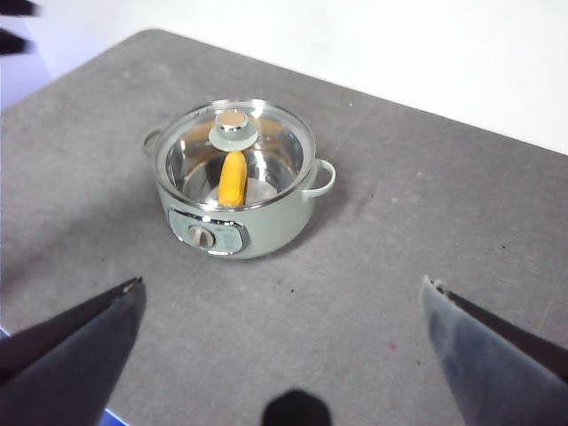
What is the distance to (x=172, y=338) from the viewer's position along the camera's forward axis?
1.798 feet

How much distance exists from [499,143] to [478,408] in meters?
0.803

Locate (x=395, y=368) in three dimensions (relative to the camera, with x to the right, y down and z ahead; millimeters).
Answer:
(136, 205, 523)

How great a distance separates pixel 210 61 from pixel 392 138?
1.603 feet

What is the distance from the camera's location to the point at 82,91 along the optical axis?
0.900 meters

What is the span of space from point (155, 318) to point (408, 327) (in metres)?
0.355

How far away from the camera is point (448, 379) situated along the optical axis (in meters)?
0.116

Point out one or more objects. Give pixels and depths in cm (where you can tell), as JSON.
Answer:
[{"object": "clear glass lid", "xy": [235, 151]}, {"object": "stubby yellow corn cob", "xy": [232, 177], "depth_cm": 61.6}]

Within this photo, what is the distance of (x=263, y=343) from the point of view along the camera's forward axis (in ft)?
1.784

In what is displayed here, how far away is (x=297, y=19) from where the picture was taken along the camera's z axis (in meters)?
0.871

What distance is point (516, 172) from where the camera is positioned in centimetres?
74.3

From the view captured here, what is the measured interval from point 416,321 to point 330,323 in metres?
0.121

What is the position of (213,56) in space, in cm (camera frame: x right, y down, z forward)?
(-19.3, -38.6, 99.6)

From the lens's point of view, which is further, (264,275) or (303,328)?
(264,275)

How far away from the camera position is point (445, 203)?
69.8 centimetres

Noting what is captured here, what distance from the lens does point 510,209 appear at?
0.689 metres

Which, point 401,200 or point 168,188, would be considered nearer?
point 168,188

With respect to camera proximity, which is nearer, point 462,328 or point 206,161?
point 462,328
